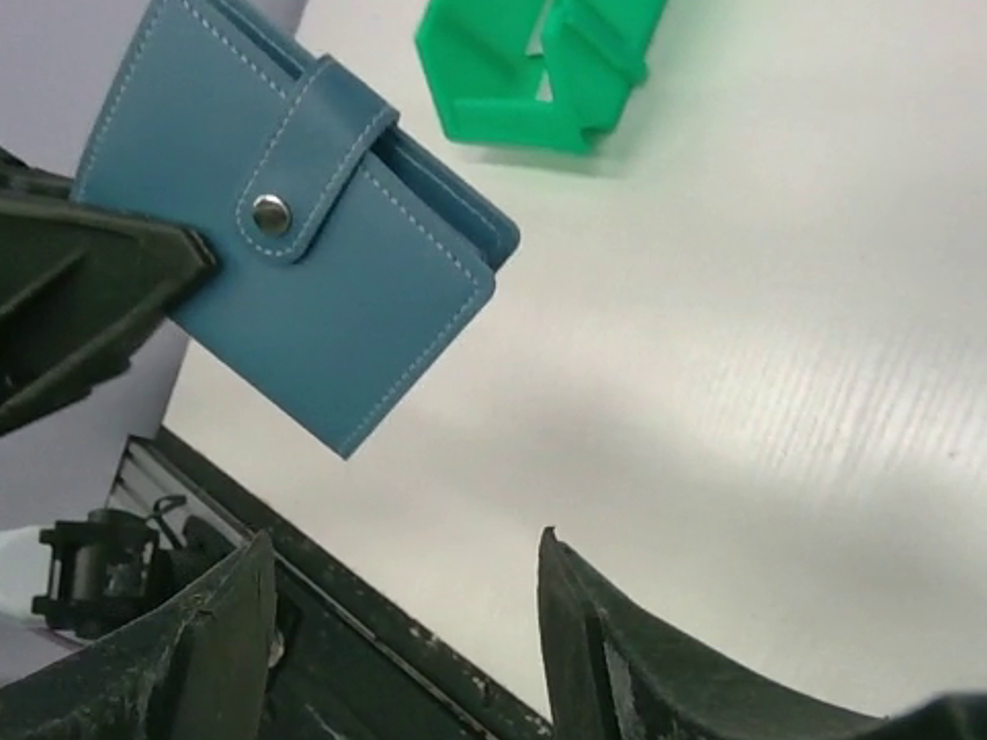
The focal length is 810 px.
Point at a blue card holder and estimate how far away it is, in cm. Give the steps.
Position in the image: (361, 255)
Endpoints: (119, 73), (441, 350)
Span in the image = sqrt((441 - 119)^2 + (350 - 73)^2) = 425 px
Physical span: about 10.3 cm
Depth = focal length * physical span / span in the image = 810 * 10.3 / 425 = 19.6 cm
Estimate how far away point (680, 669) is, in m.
0.086
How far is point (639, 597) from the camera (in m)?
0.385
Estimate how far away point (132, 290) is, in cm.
21.2
